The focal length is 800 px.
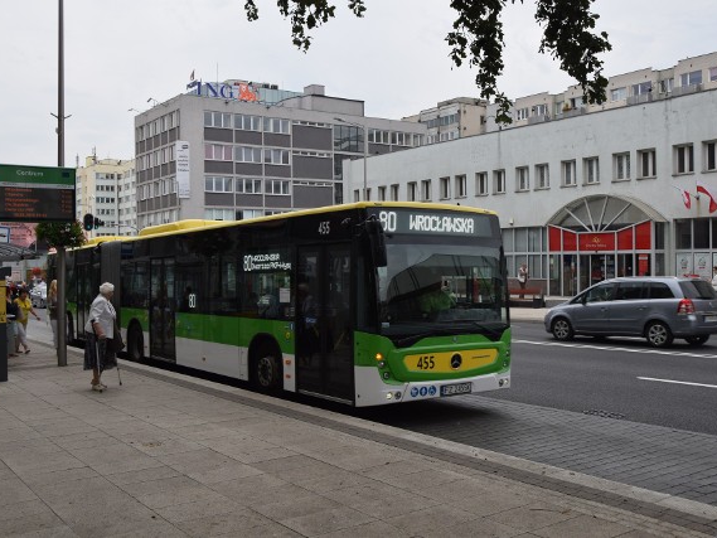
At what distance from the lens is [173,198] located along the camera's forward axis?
77540 millimetres

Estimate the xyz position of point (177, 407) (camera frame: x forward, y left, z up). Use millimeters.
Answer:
(10340, 2366, -1808)

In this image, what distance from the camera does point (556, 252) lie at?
4410 cm

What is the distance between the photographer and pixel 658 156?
3915 cm

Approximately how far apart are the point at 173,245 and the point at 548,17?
32.4 feet

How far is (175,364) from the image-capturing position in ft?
52.8

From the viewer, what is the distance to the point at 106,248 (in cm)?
1887

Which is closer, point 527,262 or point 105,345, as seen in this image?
point 105,345

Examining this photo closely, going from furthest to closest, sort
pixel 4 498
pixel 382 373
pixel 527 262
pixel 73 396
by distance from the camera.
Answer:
1. pixel 527 262
2. pixel 73 396
3. pixel 382 373
4. pixel 4 498

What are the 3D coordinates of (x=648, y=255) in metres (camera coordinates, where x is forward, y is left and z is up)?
(39.02, -14.16, 0.68)

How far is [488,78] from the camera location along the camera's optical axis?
26.0 feet

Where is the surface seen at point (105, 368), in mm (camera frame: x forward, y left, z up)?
(12313, 3937, -1548)

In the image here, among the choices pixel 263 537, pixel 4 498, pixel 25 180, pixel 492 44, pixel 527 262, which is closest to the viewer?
pixel 263 537

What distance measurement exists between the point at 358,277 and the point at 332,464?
3.25 meters

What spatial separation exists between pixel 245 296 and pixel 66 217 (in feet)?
14.0

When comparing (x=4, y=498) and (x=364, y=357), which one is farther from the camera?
(x=364, y=357)

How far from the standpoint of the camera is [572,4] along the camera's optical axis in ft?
22.5

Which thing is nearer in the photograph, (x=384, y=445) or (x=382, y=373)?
(x=384, y=445)

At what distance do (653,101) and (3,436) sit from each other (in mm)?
37058

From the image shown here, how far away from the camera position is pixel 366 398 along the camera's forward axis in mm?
9814

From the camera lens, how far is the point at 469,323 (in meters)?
10.5

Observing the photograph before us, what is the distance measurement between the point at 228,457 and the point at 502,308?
481 centimetres

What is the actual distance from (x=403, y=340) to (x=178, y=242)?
6.76 meters
